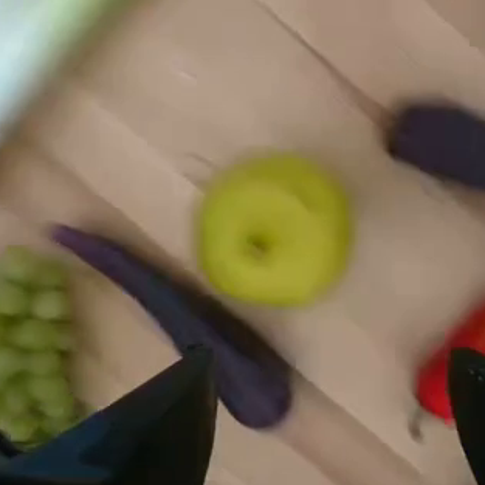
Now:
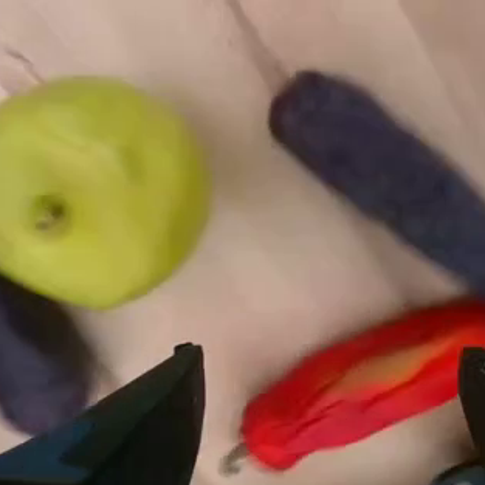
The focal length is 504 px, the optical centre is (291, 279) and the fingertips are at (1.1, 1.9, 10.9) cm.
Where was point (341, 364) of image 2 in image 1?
[484, 322]
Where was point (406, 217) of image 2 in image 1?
out of view
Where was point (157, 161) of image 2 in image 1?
[319, 196]
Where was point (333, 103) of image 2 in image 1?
[432, 116]
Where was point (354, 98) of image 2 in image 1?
[449, 113]
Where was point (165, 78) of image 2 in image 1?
[295, 138]
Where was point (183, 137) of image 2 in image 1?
[328, 177]
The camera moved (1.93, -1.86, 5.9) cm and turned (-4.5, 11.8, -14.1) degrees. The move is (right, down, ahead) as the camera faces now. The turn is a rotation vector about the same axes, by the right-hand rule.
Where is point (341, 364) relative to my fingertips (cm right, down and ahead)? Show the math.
In image 1: (484, 322)
Lens distortion: small
Corrected for the turn = (484, 322) rotated by (4.5, -11.8, 14.1) degrees = (362, 312)
Parallax in y = 312 − 364 = -52 px
Pixels from centre = 312 − 279 = 33 px
Depth = (focal length × move down − pixels from centre × move ahead) / parallax = (504 × (-1.86) − 33 × 5.9) / (-52) = (-937.44 − 194.7) / (-52) = -1132.14 / (-52) = 21.8 cm
Right of the camera = (x − centre x) × depth / focal length = (341 − 291) × 21.8 / 504 = 2.2 cm
Down from the camera = (y − centre y) × depth / focal length = (364 − 279) × 21.8 / 504 = 3.7 cm
From the fingertips = (right, down, depth) − fingertips = (2.2, 3.7, 21.8) − (1.1, 1.9, 10.9) = (1.1, 1.8, 10.9) cm
Between the fingers? no
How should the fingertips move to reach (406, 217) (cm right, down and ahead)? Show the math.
In image 1: out of view, so can't triangulate
Estimated depth ≈ 16.8 cm
Right of the camera = (x − centre x) × depth / focal length = (406 − 291) × 16.8 / 504 = 3.8 cm
Down from the camera = (y − centre y) × depth / focal length = (217 − 279) × 16.8 / 504 = -2.1 cm
From the fingertips = (right, down, depth) − fingertips = (3.8, -2.1, 16.8) − (1.1, 1.9, 10.9) = (2.7, -4.0, 5.9) cm
Between the fingers? no
